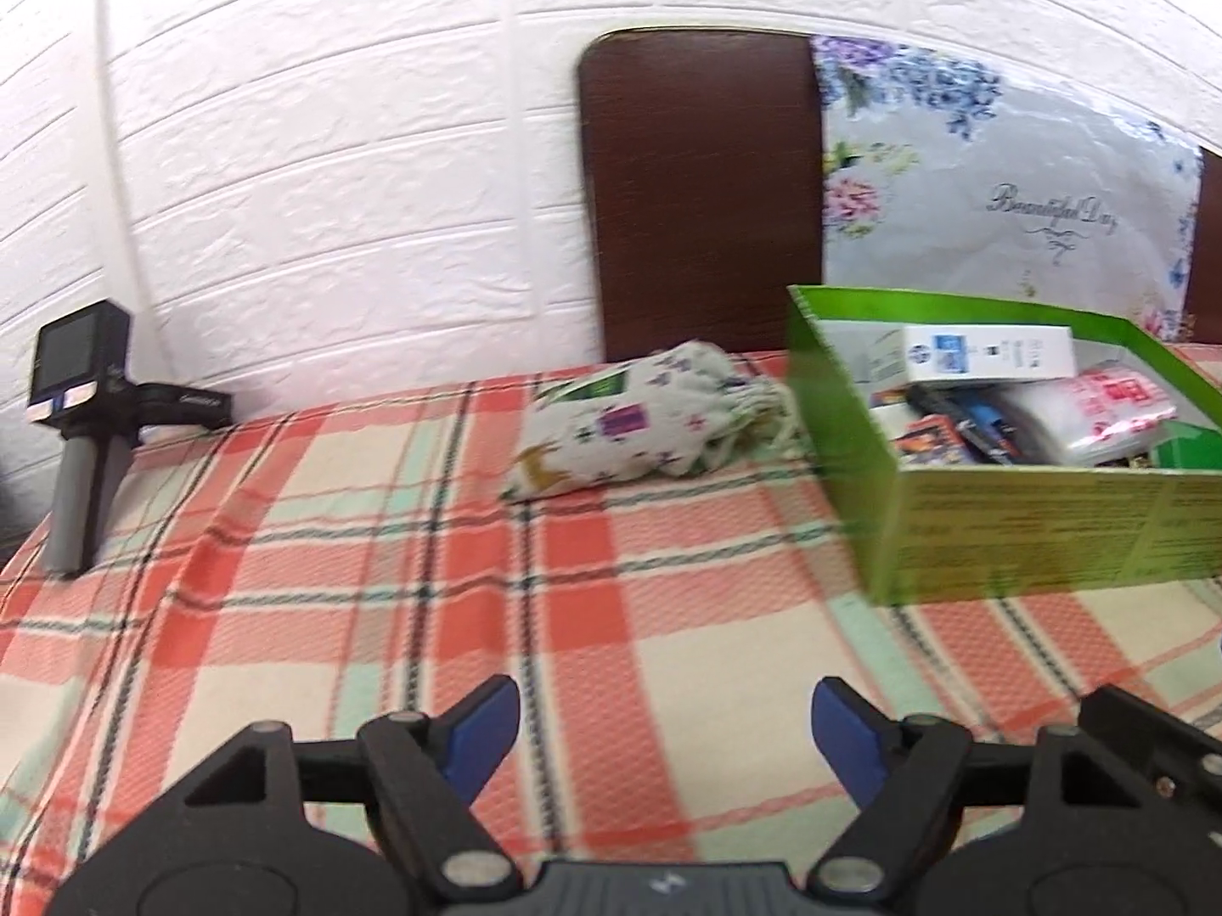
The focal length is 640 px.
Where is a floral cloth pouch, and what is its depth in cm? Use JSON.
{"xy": [677, 412], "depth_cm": 28.7}
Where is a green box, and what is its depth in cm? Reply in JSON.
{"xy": [931, 534], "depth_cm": 21.7}
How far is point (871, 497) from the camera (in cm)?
23.2
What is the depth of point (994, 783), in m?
0.08
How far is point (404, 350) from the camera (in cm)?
43.3
